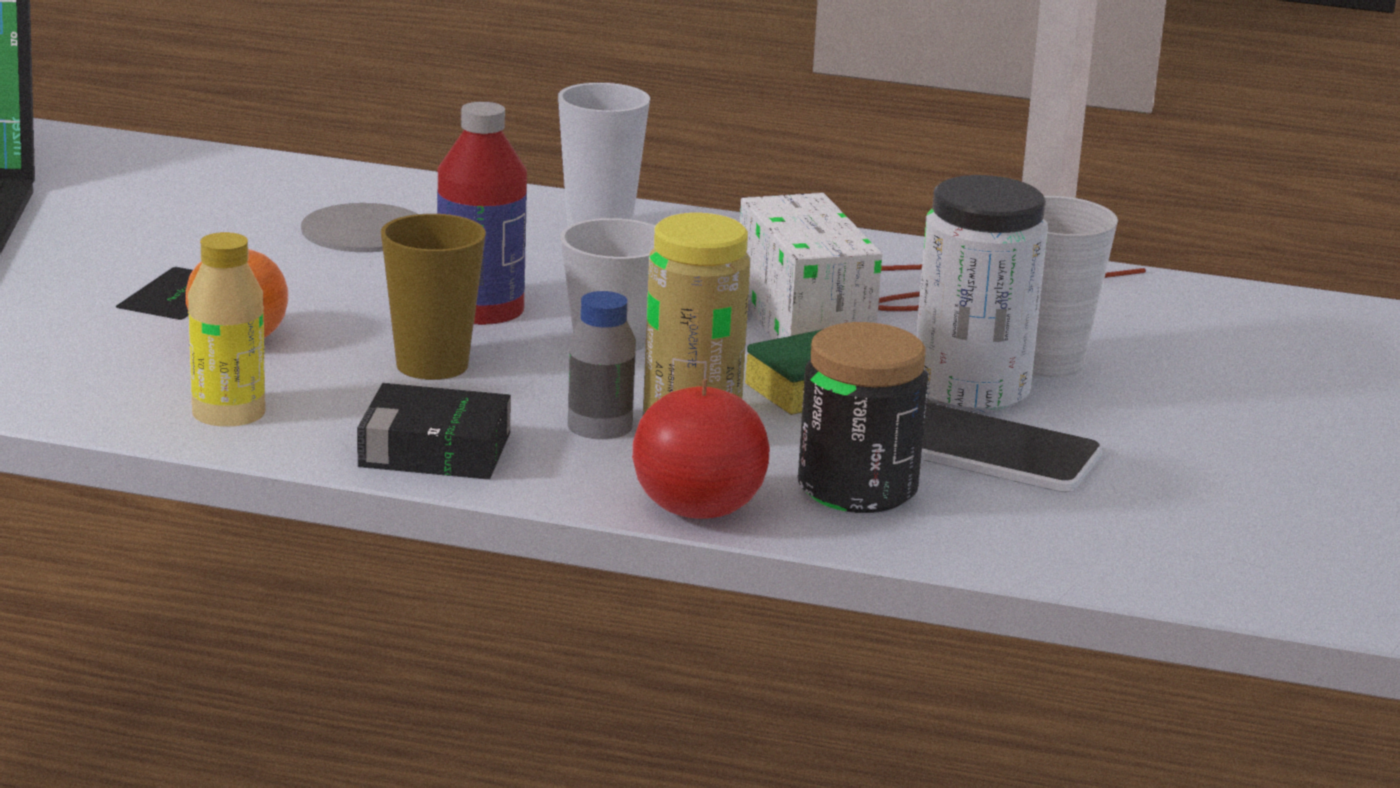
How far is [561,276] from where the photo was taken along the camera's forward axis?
2.018 metres

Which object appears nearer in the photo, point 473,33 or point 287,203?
point 287,203

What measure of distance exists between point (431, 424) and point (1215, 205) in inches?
99.12

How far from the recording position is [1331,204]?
4053 mm

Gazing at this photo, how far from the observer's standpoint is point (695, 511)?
1.642m

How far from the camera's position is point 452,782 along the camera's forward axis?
250.5 cm

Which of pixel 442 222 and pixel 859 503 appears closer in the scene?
pixel 859 503

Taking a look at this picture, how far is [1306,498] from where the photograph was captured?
1.734 m

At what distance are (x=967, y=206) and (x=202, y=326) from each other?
50.0cm

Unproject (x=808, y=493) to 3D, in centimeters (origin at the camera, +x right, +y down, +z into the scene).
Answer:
(6.8, 6.2, 169.2)

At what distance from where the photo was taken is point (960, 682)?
8.908 feet

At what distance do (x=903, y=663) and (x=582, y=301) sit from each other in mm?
1092

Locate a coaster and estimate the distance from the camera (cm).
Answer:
(350, 226), 208.0 cm

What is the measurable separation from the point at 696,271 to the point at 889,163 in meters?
2.453

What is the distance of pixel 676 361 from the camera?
1734 mm

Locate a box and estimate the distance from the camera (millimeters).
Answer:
[434, 431], 1696 millimeters

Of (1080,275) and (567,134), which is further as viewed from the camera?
(567,134)

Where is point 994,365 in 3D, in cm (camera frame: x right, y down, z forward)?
(19.6, -1.9, 181.2)

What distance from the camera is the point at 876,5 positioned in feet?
14.583
